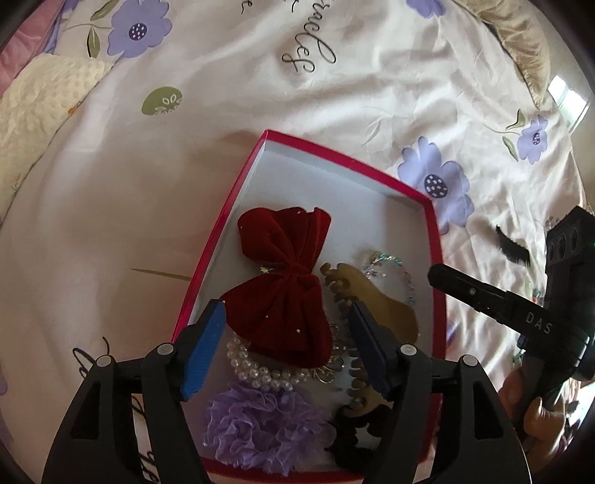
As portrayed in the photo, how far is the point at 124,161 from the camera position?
186 millimetres

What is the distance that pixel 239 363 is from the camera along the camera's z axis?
12.5cm

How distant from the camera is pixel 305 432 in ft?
0.336

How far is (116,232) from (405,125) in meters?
0.389

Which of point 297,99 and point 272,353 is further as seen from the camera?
point 297,99

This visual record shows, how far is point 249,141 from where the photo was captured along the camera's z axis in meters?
0.223

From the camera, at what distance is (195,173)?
0.648ft

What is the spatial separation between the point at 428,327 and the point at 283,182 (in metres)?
0.199

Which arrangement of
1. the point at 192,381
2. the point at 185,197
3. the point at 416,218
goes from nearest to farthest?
the point at 192,381, the point at 185,197, the point at 416,218

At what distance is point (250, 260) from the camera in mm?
174

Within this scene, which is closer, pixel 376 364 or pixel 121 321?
pixel 376 364

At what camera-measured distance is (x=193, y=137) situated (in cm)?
21.1

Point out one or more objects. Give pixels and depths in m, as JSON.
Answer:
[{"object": "red-rimmed box", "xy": [334, 156], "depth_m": 0.226}, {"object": "red bow", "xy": [284, 286], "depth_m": 0.146}]

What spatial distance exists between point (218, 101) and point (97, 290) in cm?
24.0

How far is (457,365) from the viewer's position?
0.202 ft

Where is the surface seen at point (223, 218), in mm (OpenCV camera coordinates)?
(-46, -19, 160)

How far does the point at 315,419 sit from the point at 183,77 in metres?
0.388

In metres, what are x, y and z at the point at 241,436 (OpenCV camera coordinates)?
(-0.026, 0.108, 0.095)
